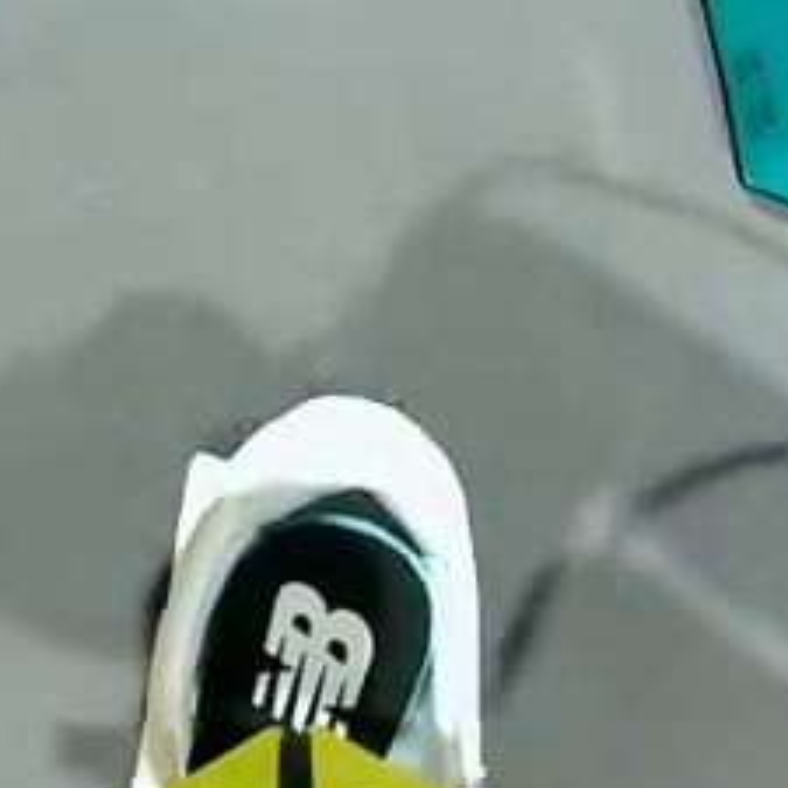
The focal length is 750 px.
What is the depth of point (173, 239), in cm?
27.4
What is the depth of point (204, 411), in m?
0.27
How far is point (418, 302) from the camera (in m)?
0.28
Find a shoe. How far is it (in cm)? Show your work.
Location: (323, 548)
Edge pixels: (165, 602), (473, 595)
Span in pixels = sqrt((473 - 165)^2 + (602 - 595)^2) = 308 px
Real span: about 7.7 cm
Distance = focal length * real span / span in pixels = 750 * 7.7 / 308 = 18.8 cm
